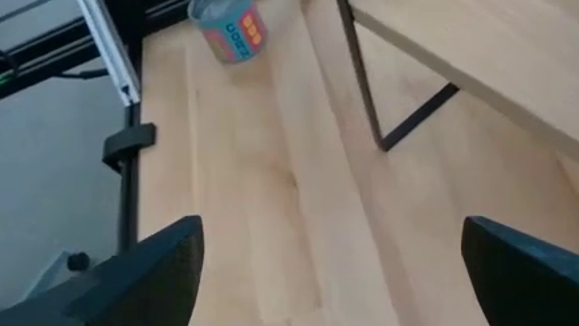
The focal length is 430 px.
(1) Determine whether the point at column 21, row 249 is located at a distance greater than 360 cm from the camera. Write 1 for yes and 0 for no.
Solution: 0
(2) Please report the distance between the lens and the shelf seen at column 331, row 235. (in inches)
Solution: 12.7 in
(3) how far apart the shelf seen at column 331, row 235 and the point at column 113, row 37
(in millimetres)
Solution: 333 mm
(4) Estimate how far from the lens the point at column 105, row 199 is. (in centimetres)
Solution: 158.8 cm
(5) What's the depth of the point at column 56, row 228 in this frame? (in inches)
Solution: 62.9 in
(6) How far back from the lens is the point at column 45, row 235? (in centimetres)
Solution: 160.0 cm
